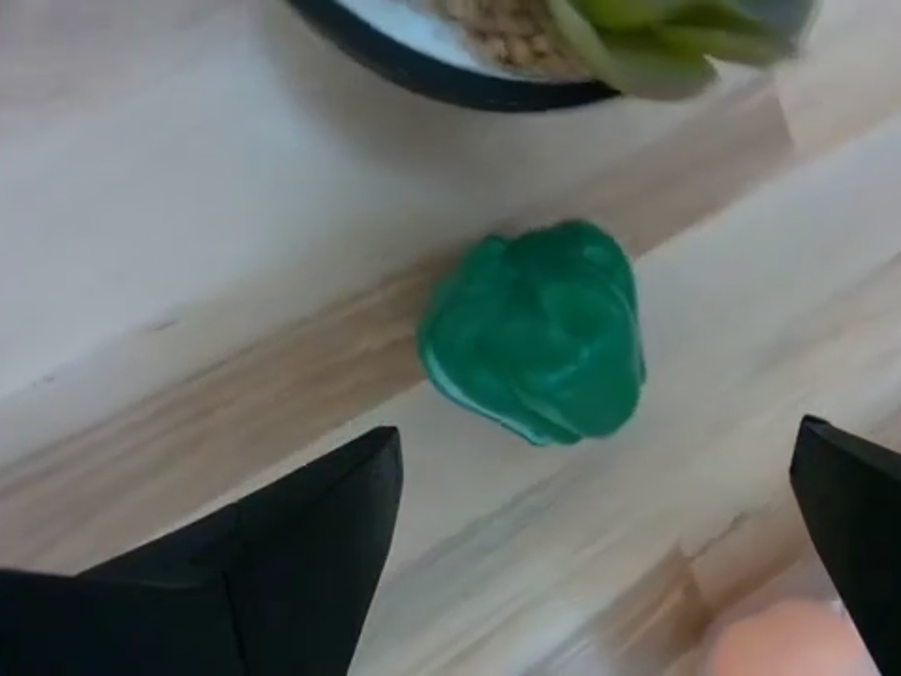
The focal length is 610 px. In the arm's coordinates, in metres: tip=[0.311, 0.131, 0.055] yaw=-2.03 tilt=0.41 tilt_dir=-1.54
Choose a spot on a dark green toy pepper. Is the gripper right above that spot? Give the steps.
Dark green toy pepper: at (528, 331)
Going straight down, the gripper lands at: (545, 416)
Offset right in the image ≈ -0.005 m
Offset up in the image ≈ 0.020 m
Image right, in the arm's axes = (cos(yaw), sin(yaw)) = (cos(-2.03), sin(-2.03)) = (-0.443, -0.896)
Image up, in the arm's axes = (-sin(yaw), cos(yaw)) = (0.896, -0.443)
Move = offset right × image right + offset up × image up = -0.005 × (-0.443, -0.896) + 0.020 × (0.896, -0.443) = (0.020, -0.004) m
New position = tip + move = (0.311, 0.131) + (0.020, -0.004) = (0.331, 0.127) m
Distance to move = √(0.020² + (-0.004)²) = 0.02040 m
Lined up (within 0.02 m)? 0.02040 ≥ 0.02, so no
